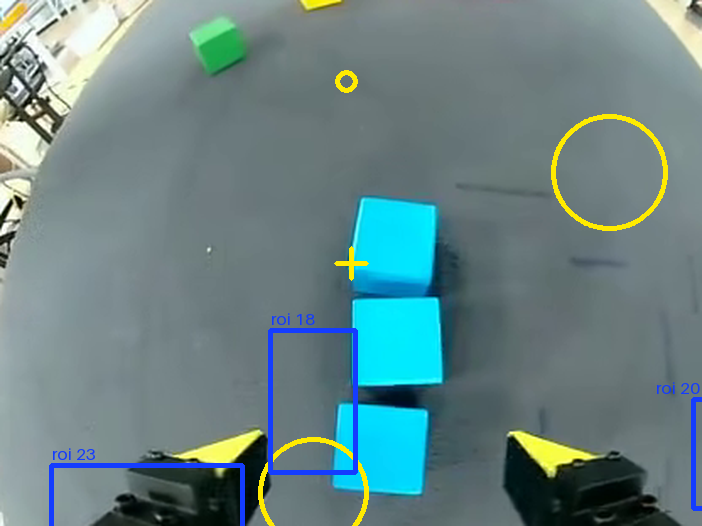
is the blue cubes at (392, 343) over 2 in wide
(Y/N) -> N.
